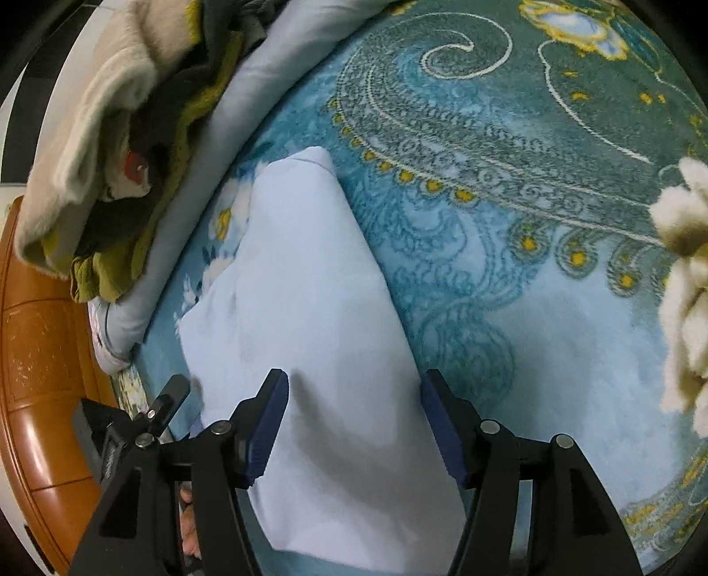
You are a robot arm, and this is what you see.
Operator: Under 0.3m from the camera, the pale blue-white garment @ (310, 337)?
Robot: Yep.
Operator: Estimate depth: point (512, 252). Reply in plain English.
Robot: It's 0.109m away.
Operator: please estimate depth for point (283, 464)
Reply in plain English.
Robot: That's 0.146m.
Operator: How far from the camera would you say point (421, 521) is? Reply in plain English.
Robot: The depth is 0.111m.
